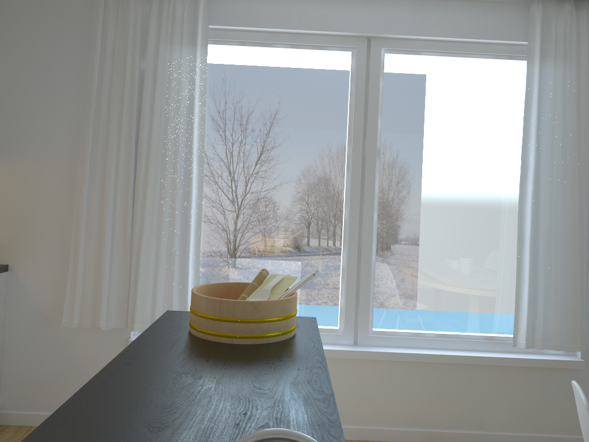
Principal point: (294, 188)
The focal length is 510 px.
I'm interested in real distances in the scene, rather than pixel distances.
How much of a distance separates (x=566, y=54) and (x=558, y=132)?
0.48 meters

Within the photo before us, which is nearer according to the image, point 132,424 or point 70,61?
point 132,424

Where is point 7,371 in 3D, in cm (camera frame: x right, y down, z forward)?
(-172, 109, 305)

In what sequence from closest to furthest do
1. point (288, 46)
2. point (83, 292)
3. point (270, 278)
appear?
point (270, 278) < point (83, 292) < point (288, 46)

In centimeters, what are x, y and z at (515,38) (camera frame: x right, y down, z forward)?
(136, -92, 314)

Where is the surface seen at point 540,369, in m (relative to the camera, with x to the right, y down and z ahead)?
(1.49, 1.09, 3.09)

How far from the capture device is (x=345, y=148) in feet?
10.5

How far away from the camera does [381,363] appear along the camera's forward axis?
308 cm

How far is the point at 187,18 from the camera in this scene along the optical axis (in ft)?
10.1

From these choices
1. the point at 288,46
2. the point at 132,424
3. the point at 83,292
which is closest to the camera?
the point at 132,424

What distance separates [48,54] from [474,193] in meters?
2.77

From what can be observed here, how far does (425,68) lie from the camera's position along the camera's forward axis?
10.6 feet

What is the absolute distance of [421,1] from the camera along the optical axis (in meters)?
3.14

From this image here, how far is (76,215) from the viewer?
3.01 metres

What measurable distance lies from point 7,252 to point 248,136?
1612 mm

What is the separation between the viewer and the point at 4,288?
303cm

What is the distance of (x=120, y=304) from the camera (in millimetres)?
2986

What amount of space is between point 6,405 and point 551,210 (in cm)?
346

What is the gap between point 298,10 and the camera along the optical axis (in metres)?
3.13

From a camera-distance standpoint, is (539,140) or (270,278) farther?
(539,140)

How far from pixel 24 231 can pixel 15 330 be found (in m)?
0.60

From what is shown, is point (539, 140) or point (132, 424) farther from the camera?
point (539, 140)

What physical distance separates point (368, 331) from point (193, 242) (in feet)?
3.98
